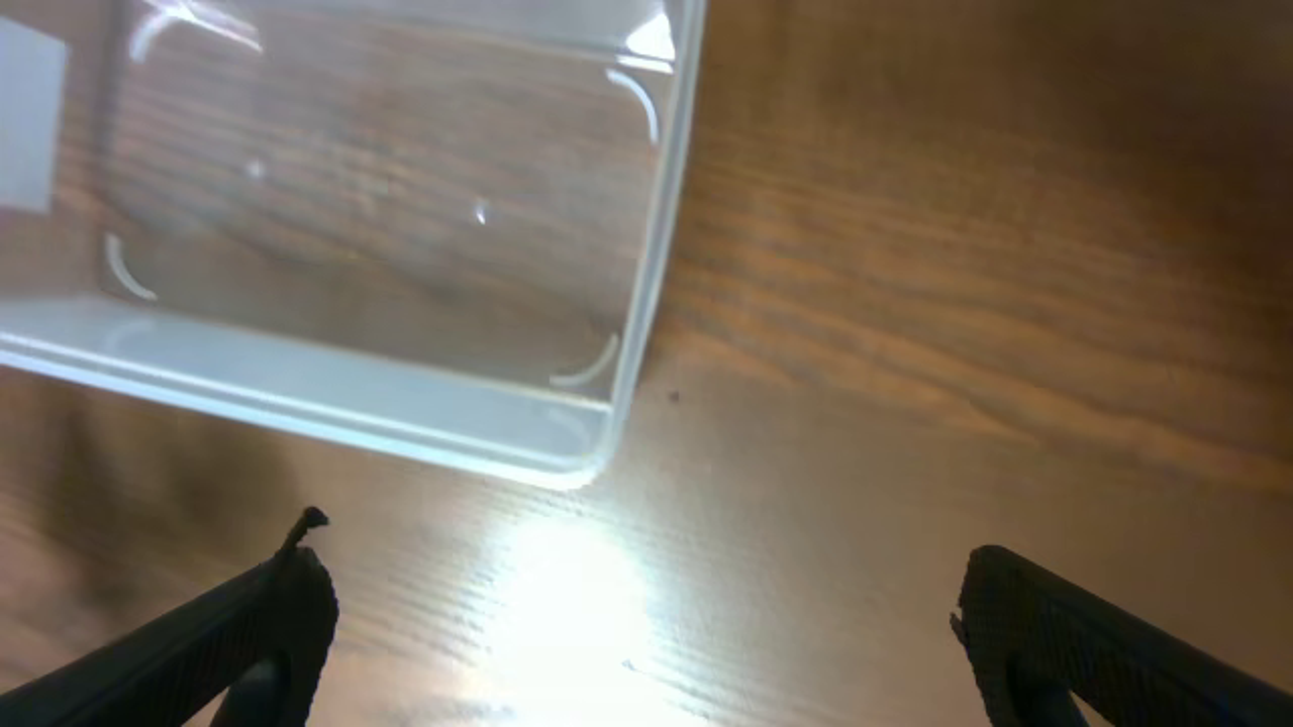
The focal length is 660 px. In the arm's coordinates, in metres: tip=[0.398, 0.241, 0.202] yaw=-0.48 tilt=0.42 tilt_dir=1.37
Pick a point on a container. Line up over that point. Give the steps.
Container: at (338, 190)
Going straight down, the gripper lands at: (699, 423)
Error right in the image ≈ -0.178 m
Error up in the image ≈ 0.112 m
Image right, in the arm's axes = (cos(yaw), sin(yaw)) = (cos(-0.48), sin(-0.48)) = (0.887, -0.462)
Image up, in the arm's axes = (-sin(yaw), cos(yaw)) = (0.462, 0.887)
Move = error right × image right + error up × image up = -0.178 × (0.887, -0.462) + 0.112 × (0.462, 0.887) = (-0.106, 0.182) m
Target = tip + move = (0.398, 0.241) + (-0.106, 0.182) = (0.292, 0.423) m
Distance to move = √((-0.106)² + 0.182²) = 0.211 m
Lined up already (within 0.02 m)? 0.211 ≥ 0.02, so no
